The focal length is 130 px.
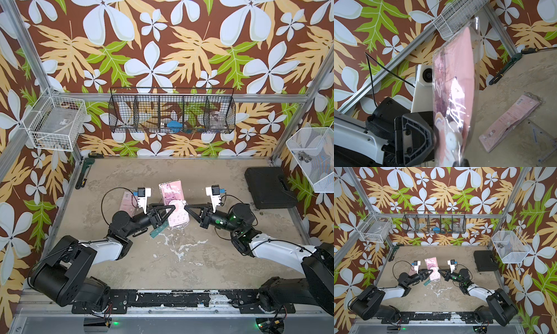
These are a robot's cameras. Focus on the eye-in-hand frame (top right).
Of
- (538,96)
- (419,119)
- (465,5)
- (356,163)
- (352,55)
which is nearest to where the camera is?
(419,119)

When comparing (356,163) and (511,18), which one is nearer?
(356,163)

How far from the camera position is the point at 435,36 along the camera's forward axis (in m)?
0.68

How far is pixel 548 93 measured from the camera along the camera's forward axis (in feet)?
1.18

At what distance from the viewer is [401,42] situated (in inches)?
25.73

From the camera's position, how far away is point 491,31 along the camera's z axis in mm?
744

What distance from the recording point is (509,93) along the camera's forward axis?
1.660 ft

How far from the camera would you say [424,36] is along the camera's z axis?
64.5 centimetres

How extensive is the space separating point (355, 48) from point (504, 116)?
0.67m

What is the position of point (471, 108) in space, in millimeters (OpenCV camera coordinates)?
(20, 17, 94)

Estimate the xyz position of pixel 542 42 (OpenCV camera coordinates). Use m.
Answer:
(0.460, -0.178, 0.577)

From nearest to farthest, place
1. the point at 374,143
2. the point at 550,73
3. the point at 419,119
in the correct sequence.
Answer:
the point at 419,119, the point at 374,143, the point at 550,73

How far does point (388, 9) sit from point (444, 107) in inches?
25.74

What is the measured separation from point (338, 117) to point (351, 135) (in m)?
0.06

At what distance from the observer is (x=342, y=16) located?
0.60m

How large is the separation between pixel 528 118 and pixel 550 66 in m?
0.23

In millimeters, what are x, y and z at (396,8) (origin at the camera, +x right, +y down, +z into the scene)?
(-215, -314, 639)

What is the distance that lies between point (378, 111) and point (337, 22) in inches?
21.46

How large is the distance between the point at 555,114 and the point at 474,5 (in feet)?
1.56

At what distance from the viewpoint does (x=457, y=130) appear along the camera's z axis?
10.0 cm

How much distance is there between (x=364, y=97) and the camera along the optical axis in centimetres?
64.1

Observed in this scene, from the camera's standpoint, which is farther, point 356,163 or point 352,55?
point 352,55

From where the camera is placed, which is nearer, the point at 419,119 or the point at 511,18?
the point at 419,119
